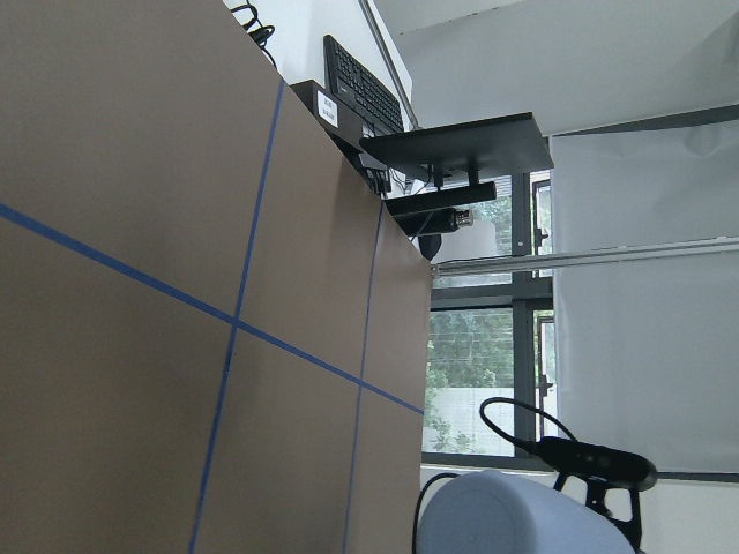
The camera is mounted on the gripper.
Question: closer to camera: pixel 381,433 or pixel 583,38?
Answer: Pixel 381,433

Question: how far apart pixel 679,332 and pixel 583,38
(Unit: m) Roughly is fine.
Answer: 1.3 m

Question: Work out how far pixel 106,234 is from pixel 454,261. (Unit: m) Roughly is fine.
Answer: 1.1 m

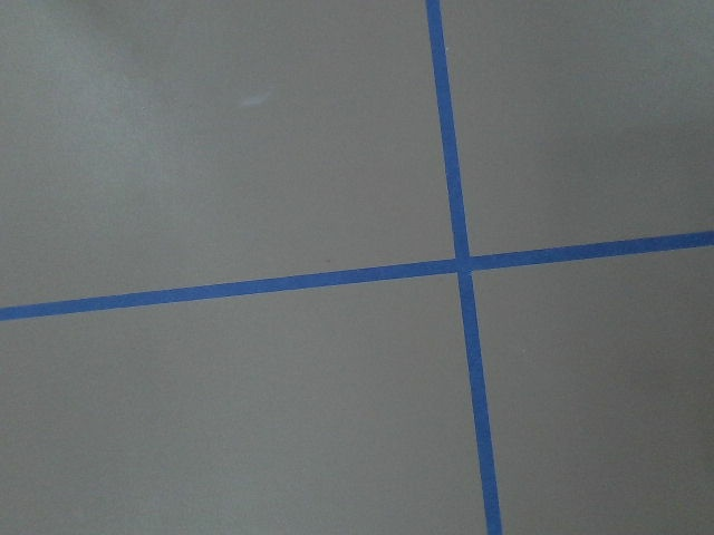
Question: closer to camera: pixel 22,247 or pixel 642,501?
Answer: Pixel 642,501

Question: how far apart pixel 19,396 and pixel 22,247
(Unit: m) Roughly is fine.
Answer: 0.1 m

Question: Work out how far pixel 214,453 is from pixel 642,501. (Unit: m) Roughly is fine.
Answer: 0.3 m

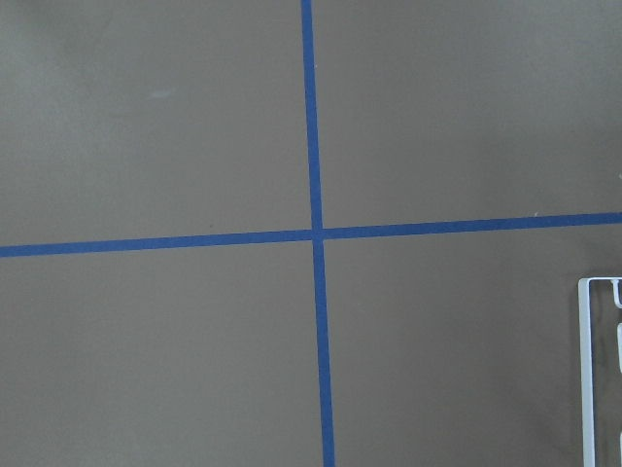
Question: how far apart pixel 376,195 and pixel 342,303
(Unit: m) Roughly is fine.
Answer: 0.1 m

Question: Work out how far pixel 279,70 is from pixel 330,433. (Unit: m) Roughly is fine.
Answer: 0.3 m

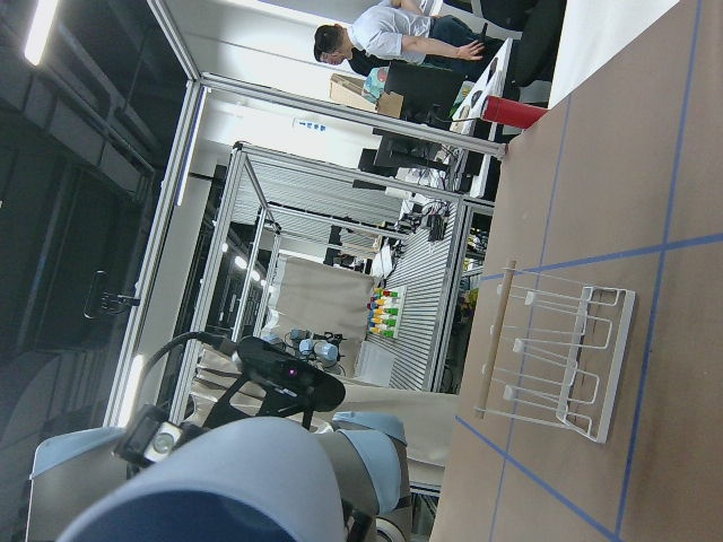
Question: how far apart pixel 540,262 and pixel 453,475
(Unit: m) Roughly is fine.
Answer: 0.6 m

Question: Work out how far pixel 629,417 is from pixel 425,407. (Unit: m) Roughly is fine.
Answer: 1.3 m

